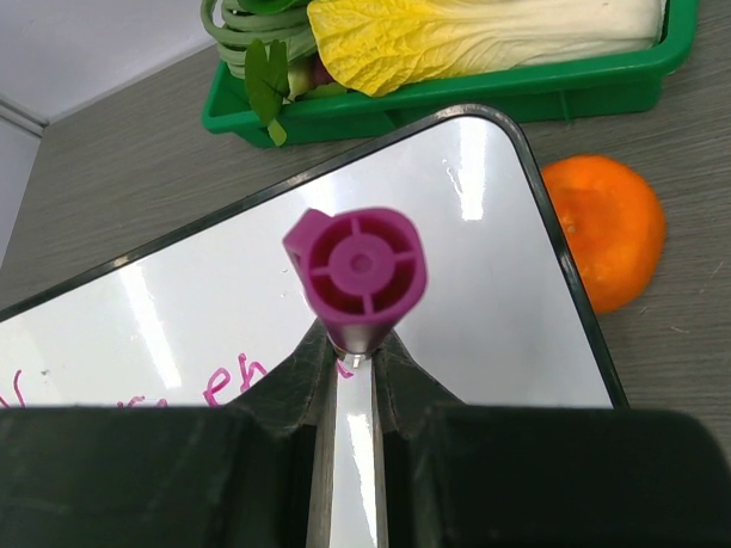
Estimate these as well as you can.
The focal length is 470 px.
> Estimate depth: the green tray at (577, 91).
Roughly 27.5 cm
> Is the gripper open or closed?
Closed on an object
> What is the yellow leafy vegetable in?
A green tray
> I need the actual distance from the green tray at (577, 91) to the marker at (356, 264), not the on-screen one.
Roughly 27.1 cm
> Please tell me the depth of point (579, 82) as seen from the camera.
Roughly 25.9 cm
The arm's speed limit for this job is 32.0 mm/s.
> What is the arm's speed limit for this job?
32.0 mm/s
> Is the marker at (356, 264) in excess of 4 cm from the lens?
Yep
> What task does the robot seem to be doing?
It seems to be writing on a whiteboard with a marker.
